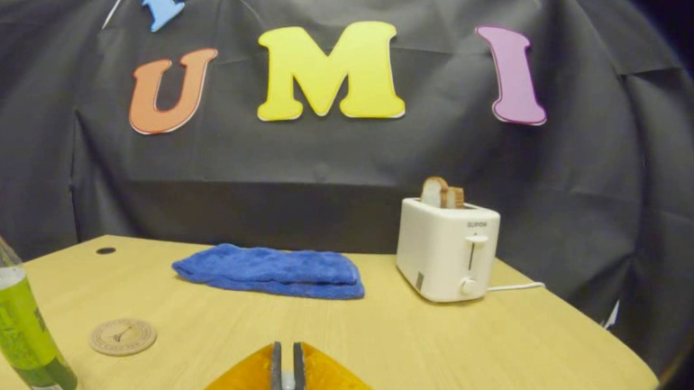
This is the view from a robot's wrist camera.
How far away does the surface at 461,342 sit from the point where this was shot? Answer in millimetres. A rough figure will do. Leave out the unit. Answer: 308
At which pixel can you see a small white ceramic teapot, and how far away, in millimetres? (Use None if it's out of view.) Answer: None
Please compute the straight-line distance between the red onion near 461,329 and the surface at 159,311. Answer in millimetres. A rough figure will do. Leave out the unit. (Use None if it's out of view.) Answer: None
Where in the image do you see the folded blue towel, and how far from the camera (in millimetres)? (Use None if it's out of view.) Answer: 269,268, 504 millimeters
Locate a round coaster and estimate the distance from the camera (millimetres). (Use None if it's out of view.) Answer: 123,336, 229 millimeters
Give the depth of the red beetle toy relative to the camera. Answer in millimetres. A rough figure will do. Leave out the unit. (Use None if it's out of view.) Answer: None
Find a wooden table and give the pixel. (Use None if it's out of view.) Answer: 479,375
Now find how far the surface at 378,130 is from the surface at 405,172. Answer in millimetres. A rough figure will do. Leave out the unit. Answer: 124
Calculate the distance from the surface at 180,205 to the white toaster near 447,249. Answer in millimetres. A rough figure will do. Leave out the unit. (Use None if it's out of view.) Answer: 659
